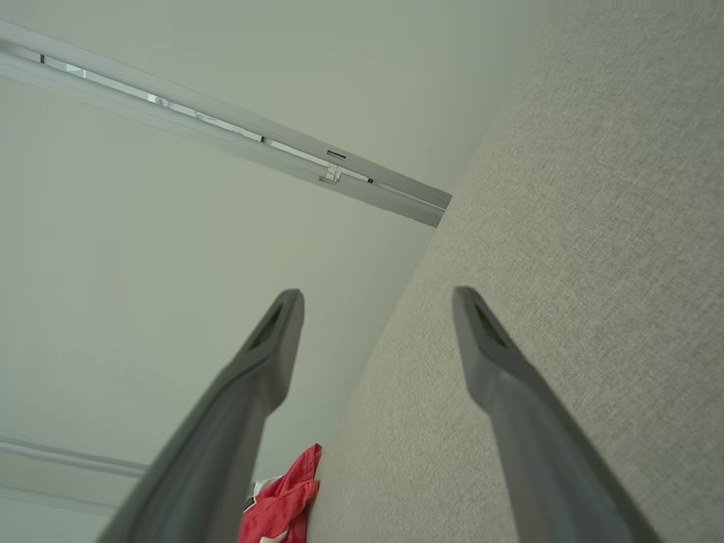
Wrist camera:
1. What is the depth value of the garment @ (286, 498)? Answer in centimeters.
55.5 centimeters
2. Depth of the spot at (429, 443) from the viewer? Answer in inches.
11.5 inches
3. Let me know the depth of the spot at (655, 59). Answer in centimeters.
19.8 centimeters
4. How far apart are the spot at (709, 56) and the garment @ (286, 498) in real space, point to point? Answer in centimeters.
65.3 centimeters
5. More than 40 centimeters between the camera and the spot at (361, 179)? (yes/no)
yes
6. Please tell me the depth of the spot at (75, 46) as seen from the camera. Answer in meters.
0.582 meters
